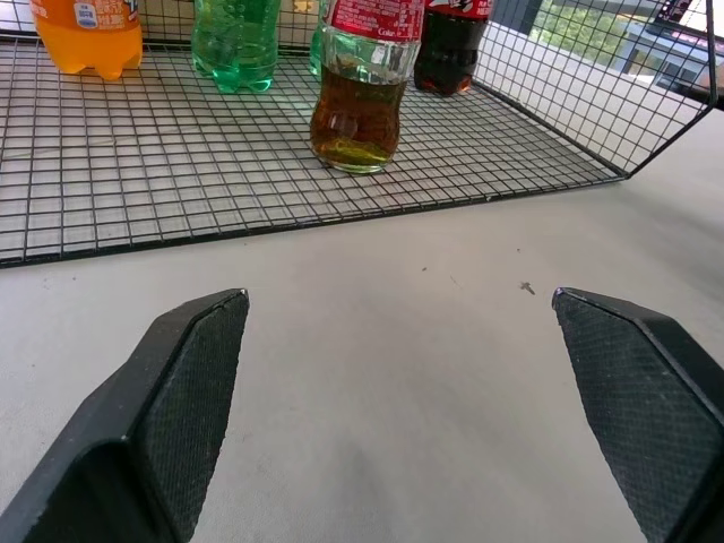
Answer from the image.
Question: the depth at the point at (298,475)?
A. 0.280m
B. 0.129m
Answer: B

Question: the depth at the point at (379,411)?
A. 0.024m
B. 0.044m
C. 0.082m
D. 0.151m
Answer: D

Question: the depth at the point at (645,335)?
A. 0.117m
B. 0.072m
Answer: B

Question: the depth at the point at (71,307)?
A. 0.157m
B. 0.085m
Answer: A

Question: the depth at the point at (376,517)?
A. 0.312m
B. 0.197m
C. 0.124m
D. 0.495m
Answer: C

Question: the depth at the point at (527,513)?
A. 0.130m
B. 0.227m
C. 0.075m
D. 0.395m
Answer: A

